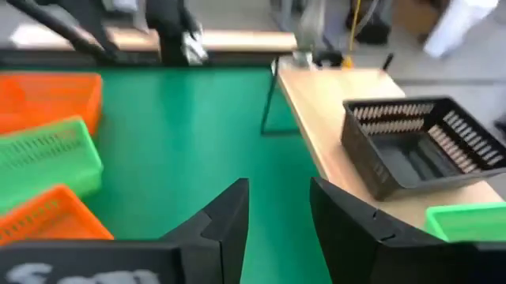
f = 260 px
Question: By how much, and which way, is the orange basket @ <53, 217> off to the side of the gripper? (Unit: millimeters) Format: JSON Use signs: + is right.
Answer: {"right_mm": -264}

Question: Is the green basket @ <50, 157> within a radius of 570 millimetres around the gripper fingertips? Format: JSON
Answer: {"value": true}

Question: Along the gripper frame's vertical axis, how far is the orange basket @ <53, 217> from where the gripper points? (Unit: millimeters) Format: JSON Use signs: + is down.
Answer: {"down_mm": 142}

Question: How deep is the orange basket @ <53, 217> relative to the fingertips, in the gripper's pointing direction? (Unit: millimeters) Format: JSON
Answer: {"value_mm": 171}

